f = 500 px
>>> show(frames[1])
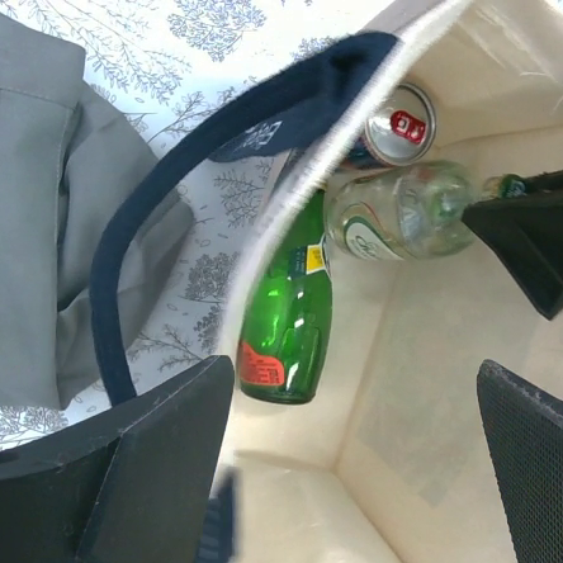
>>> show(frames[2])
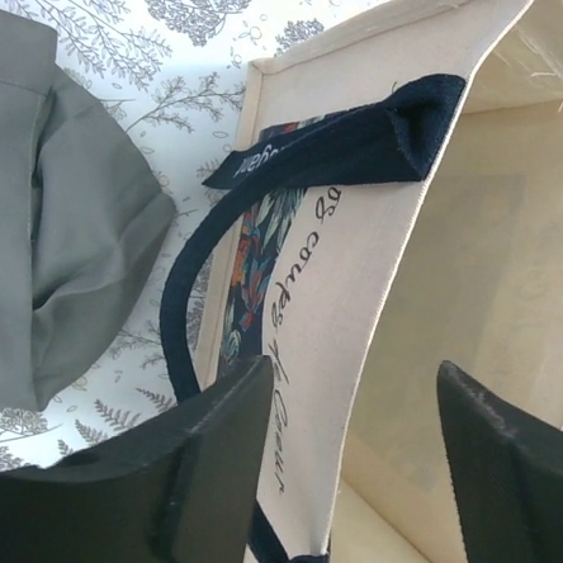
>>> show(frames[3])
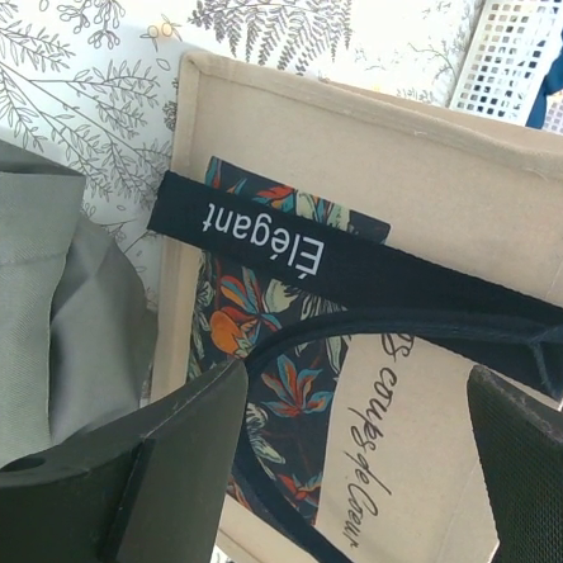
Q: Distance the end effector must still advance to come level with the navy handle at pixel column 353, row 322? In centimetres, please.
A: 6.7 cm
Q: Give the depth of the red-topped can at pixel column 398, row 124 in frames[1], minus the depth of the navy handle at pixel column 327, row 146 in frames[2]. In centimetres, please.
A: 11.2 cm
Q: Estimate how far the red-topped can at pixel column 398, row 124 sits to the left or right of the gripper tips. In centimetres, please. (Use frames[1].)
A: 2.7 cm right
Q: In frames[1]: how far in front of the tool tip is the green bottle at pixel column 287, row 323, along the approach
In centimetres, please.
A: 14.8 cm
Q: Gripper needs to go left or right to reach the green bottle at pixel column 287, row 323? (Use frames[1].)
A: Left
